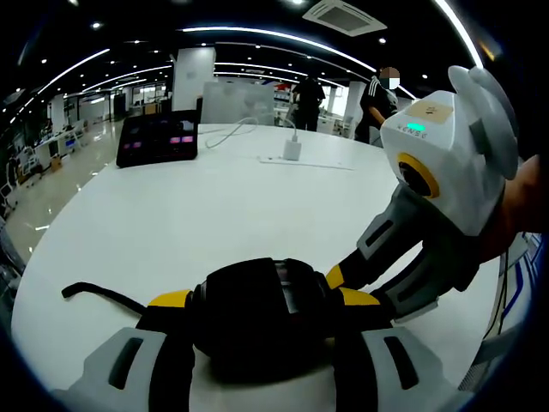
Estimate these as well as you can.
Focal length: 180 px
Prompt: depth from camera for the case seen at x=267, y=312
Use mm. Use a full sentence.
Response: The case seen at x=267, y=312 appears at a camera distance of 72 mm.

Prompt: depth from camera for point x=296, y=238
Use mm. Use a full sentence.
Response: Point x=296, y=238 appears at a camera distance of 238 mm.

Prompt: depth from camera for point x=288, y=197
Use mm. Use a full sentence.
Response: Point x=288, y=197 appears at a camera distance of 324 mm.

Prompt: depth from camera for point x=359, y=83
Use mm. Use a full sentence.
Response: Point x=359, y=83 appears at a camera distance of 4630 mm.

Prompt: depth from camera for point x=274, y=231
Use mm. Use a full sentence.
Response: Point x=274, y=231 appears at a camera distance of 244 mm.

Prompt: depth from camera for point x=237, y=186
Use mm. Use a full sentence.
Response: Point x=237, y=186 appears at a camera distance of 335 mm.

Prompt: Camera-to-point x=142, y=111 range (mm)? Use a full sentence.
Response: Along the camera's viewing axis, point x=142, y=111 is 3860 mm out.

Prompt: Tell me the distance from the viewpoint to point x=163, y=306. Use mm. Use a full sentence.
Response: From the lens, point x=163, y=306 is about 74 mm away.

